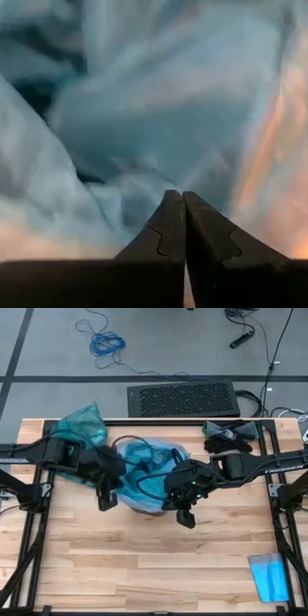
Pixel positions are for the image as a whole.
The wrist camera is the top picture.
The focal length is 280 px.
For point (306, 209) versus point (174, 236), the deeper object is point (306, 209).
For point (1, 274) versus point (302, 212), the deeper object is point (302, 212).
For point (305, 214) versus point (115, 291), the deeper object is point (305, 214).
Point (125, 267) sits 35 mm from the camera.
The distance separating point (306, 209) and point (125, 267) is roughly 397 mm.
